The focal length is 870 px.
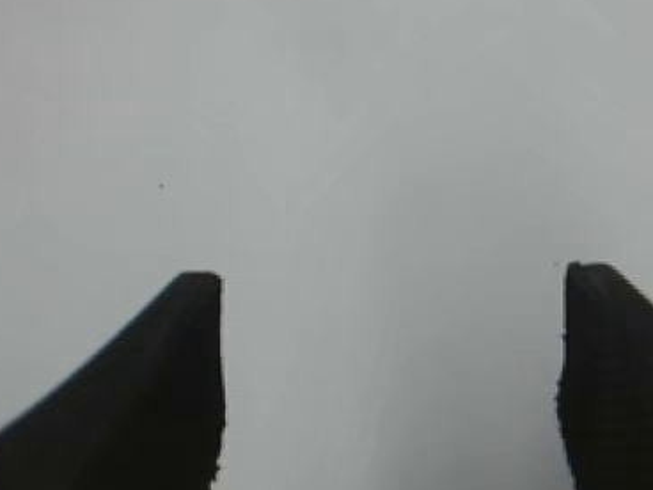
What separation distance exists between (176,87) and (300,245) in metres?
0.12

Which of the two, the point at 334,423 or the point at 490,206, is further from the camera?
the point at 490,206

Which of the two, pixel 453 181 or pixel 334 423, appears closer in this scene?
pixel 334 423

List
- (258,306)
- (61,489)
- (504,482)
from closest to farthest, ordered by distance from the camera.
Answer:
(61,489), (504,482), (258,306)

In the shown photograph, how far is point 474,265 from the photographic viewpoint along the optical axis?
1.242ft

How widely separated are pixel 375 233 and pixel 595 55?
15.5 centimetres

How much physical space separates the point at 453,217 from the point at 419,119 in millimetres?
59

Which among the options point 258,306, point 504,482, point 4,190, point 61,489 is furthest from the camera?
point 4,190

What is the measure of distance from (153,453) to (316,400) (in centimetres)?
26.4

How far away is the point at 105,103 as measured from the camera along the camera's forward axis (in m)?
0.44

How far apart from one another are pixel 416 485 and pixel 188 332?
24.9cm

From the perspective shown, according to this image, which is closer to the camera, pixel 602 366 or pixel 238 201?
pixel 602 366

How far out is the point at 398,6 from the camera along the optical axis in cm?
46.4

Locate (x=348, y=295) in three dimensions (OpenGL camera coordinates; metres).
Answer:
(0.010, -0.021, -0.376)

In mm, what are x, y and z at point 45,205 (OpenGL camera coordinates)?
(-128, 19, -414)

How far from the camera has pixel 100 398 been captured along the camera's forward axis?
8.9 centimetres

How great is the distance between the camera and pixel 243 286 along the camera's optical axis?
38.3cm

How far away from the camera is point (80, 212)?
41.0 cm

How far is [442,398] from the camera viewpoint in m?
0.35

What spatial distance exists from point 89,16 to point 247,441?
255 mm

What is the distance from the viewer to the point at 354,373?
1.178 ft

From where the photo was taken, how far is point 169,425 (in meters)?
0.10

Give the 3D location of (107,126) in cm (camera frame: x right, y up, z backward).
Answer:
(-10.7, 5.8, -43.5)
